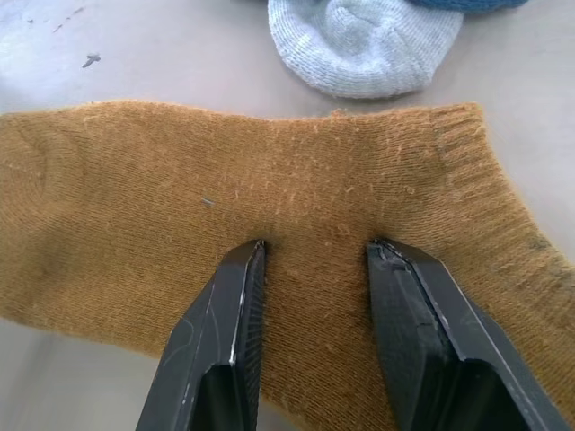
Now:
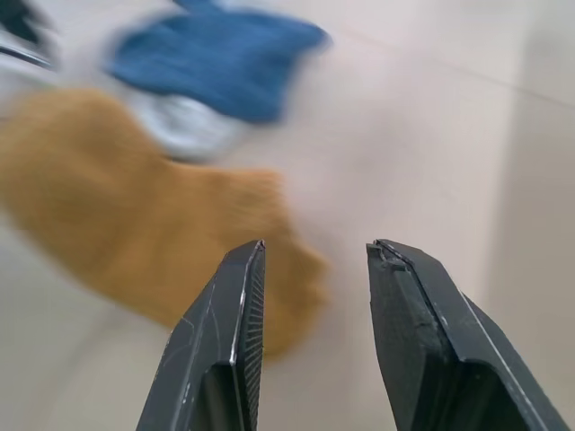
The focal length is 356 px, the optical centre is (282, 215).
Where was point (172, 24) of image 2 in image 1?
out of view
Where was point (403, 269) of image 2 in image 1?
on the gripper
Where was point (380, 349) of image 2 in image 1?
on the gripper
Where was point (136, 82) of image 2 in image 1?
out of view
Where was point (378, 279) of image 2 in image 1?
on the gripper
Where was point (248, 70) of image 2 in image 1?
out of view
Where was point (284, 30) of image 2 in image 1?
out of view
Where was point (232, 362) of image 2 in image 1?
on the gripper
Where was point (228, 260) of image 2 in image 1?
on the gripper
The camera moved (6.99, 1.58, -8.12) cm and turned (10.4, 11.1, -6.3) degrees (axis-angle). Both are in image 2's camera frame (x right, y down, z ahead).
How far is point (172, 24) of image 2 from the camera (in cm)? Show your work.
Same point in image 1: out of view, so can't triangulate
Estimated depth ≈ 26.5 cm
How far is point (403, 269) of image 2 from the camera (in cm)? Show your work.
Same point in image 1: it moves with the camera, so can't triangulate
Estimated depth ≈ 7.5 cm
